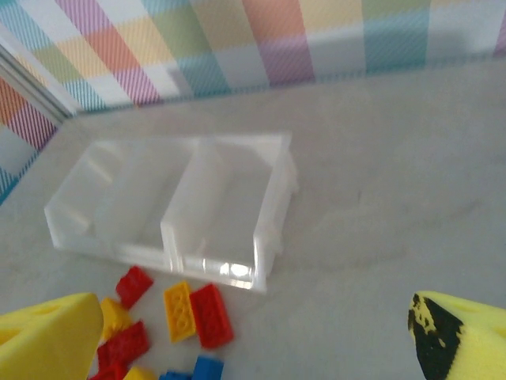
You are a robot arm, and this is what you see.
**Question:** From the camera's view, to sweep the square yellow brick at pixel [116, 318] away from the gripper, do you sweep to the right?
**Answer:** No

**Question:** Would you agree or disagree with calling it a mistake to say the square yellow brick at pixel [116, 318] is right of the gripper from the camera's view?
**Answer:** Agree

